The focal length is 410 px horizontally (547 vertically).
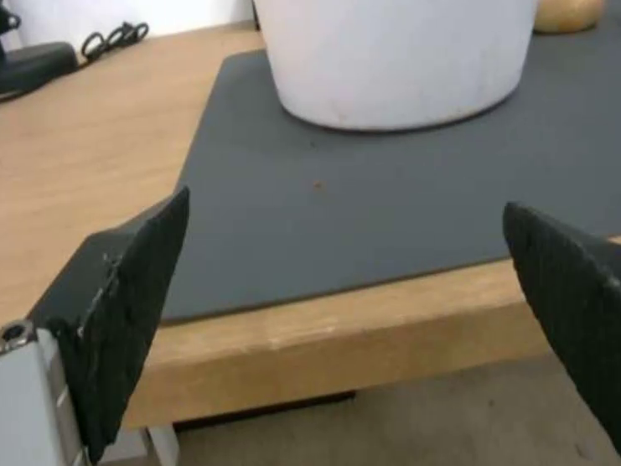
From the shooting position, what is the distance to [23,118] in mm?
416

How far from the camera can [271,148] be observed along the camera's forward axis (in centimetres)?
27.0

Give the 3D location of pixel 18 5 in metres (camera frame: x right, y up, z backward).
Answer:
(-0.532, 0.310, -0.730)

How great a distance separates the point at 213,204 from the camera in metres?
0.226

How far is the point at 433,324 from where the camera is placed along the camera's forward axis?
14.7 centimetres

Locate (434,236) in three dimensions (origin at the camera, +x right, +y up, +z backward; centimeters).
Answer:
(5.4, -0.1, -17.8)

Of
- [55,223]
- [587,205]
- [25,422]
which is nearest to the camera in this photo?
[25,422]

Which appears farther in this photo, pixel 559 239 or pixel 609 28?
pixel 609 28

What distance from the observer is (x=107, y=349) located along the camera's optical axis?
3.31 inches

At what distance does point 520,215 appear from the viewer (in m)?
0.118

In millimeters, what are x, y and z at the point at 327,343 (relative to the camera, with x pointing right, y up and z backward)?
(6, -29, -148)

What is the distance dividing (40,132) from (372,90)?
1.020ft

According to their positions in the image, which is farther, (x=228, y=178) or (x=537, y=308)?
(x=228, y=178)

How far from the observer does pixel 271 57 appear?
0.949 ft

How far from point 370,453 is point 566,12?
2.643 feet

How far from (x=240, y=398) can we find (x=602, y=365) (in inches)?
4.49

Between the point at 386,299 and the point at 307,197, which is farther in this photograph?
the point at 307,197

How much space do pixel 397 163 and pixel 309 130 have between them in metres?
0.075

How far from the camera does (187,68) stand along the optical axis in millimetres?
487

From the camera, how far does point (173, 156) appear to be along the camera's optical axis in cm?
28.9

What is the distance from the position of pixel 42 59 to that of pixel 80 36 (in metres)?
0.258

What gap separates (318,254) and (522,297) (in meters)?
0.080

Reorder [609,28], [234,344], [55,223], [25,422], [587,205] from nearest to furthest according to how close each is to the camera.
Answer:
[25,422], [234,344], [587,205], [55,223], [609,28]
